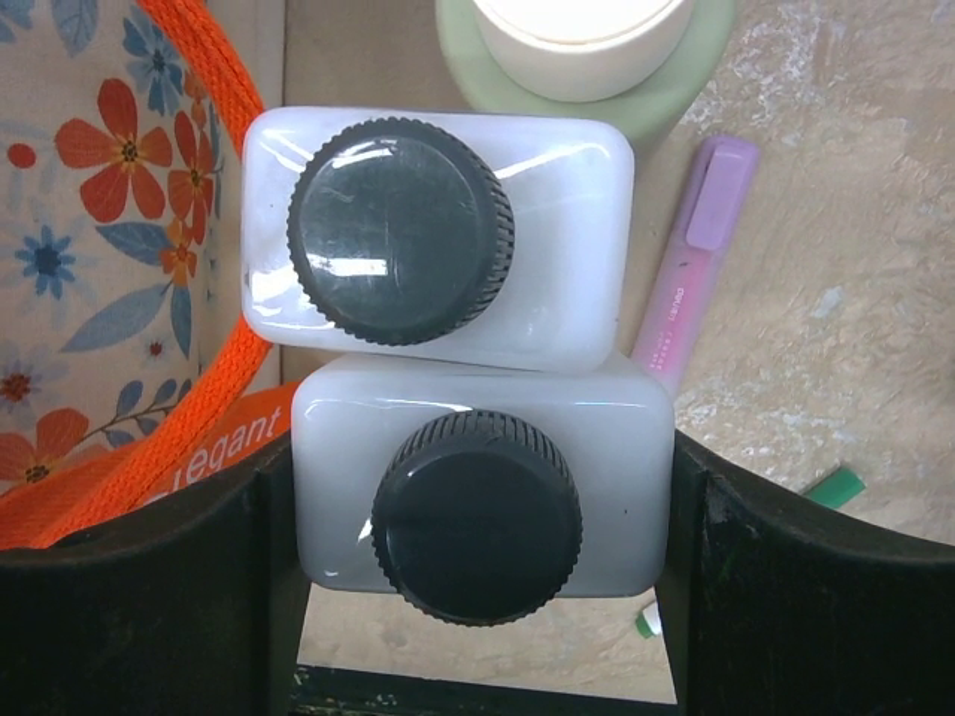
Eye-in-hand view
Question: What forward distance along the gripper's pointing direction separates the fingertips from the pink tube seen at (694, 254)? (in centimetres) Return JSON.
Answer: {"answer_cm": 10.6}

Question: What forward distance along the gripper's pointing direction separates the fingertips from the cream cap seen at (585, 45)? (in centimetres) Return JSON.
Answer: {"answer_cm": 2.7}

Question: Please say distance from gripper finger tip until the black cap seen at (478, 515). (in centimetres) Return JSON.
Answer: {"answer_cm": 6.1}

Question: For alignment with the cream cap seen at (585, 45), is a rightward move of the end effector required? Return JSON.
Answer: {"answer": true}

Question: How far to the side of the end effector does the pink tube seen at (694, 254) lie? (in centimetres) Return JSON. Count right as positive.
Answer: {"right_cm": 8.7}

